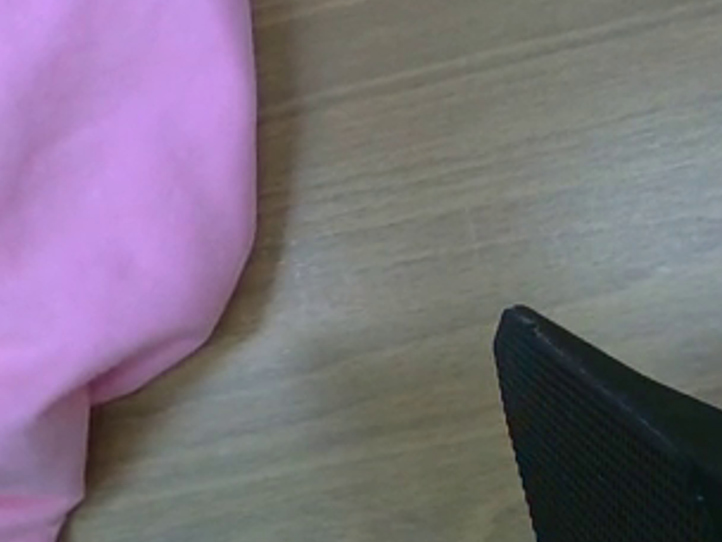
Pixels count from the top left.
The distance from the camera to the spot at pixel (464,115) is 25.9 cm.
In this image, the depth of the spot at pixel (692,312) is roughly 24.8 cm.
The vector from the spot at pixel (692,312) to the spot at pixel (464,115) has a length of 7.8 cm.
The segment joining the spot at pixel (343,229) and the spot at pixel (383,288) has a length of 2.0 cm.
The segment joining the spot at pixel (459,381) and the spot at pixel (561,314) has a length of 3.2 cm.
